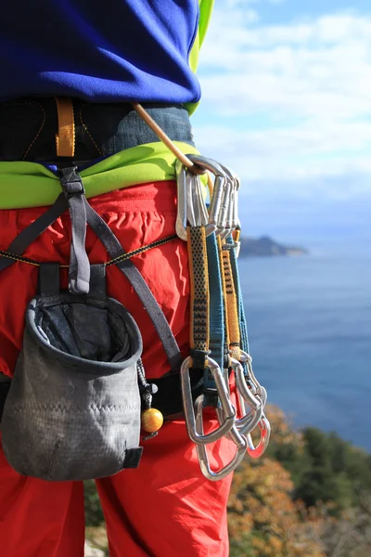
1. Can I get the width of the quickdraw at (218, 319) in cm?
Maybe 5.0 centimetres.
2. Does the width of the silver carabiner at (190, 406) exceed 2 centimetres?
Yes.
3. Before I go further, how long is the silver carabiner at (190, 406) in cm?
8.5 centimetres or so.
